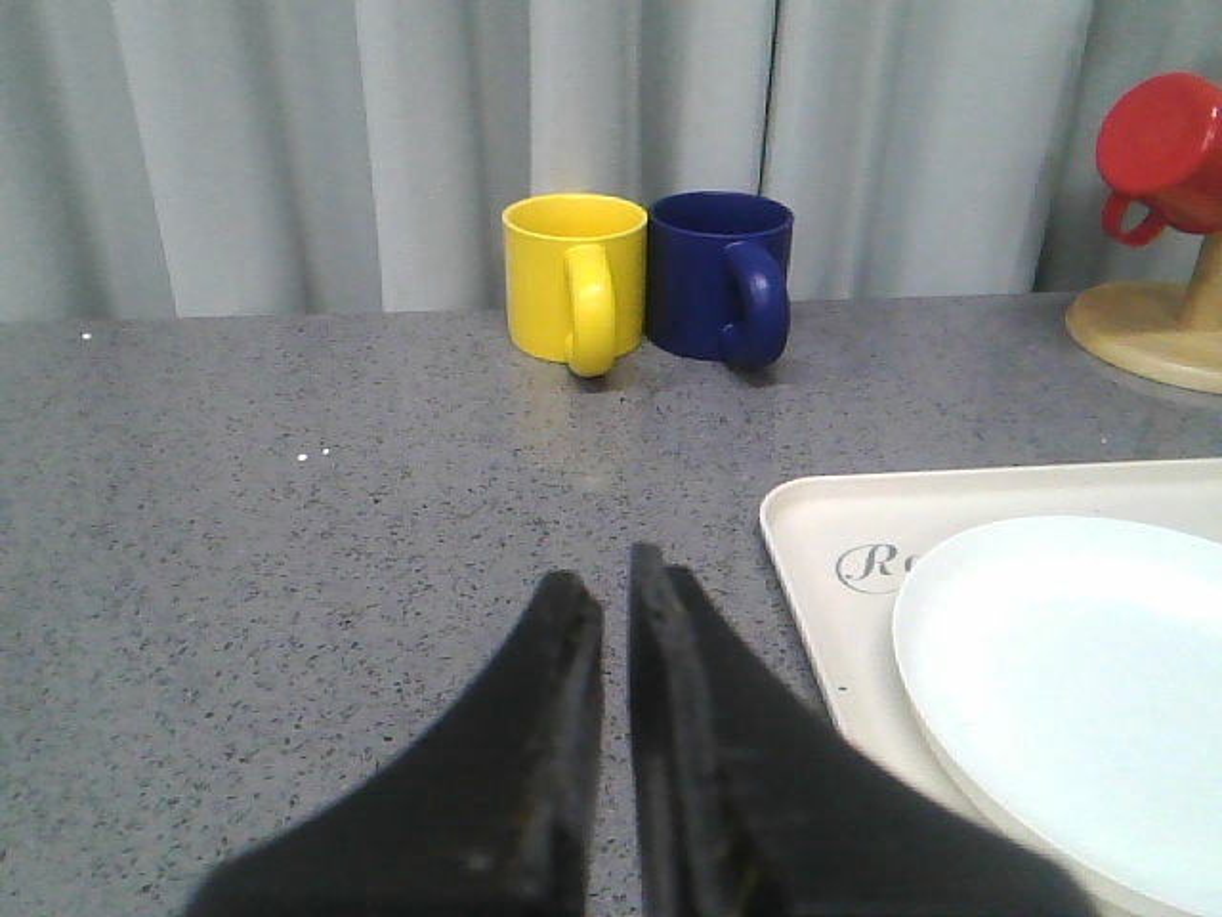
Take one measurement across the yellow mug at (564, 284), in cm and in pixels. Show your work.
Physical span ≈ 8.3 cm
Edge pixels: (506, 284), (642, 284)
Span in the image = 642 − 506 = 136 px
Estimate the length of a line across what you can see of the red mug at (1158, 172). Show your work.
Physical span ≈ 8.7 cm
Edge pixels: (1158, 77), (1158, 234)
Span in the image = 234 − 77 = 157 px
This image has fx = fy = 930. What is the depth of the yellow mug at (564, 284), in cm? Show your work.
Distance from the camera = focal length × physical span / span in the image = 930 × 8.3 / 136 = 56.8 cm
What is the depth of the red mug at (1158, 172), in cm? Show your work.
Distance from the camera = focal length × physical span / span in the image = 930 × 8.7 / 157 = 51.5 cm
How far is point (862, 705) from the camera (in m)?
0.336
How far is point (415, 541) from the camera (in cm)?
42.1
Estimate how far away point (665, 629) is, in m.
0.099
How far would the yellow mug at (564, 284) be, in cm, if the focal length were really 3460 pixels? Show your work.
Distance from the camera = focal length × physical span / span in the image = 3460 × 8.3 / 136 = 211.2 cm
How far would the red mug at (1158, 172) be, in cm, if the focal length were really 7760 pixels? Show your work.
Distance from the camera = focal length × physical span / span in the image = 7760 × 8.7 / 157 = 430.0 cm
